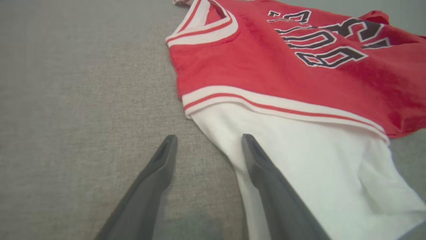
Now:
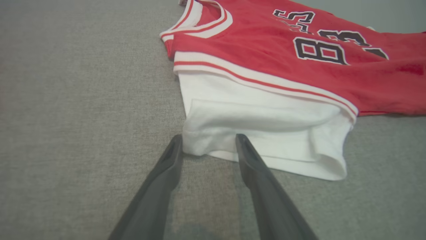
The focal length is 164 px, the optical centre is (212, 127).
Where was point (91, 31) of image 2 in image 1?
[74, 43]
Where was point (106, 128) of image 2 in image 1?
[87, 170]
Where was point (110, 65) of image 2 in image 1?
[94, 87]
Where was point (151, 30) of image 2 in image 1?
[142, 39]
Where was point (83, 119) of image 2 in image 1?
[61, 160]
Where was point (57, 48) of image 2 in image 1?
[35, 67]
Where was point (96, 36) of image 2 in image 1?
[80, 49]
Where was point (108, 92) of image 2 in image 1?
[90, 123]
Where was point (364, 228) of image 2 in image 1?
out of view
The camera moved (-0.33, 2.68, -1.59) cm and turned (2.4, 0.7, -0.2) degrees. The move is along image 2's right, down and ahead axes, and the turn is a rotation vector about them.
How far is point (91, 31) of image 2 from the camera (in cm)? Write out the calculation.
In image 1: (74, 43)
Lens distortion: too large to triangulate
Depth ≈ 15.9 cm
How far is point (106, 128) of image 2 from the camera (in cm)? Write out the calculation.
In image 1: (87, 170)
Lens distortion: small
With the camera's turn undone = (87, 170) rotated by (-2.4, -0.7, 0.2) degrees = (82, 177)
Parallax in y = 177 - 128 = 49 px
Pixels from centre = 177 - 127 = 50 px
Depth = (focal length * move down - pixels from centre * move ahead) / parallax = (164 * 2.68 - 50 * (-1.59)) / 49 = (439.52 - (-79.5)) / 49 = 519.02 / 49 = 10.6 cm
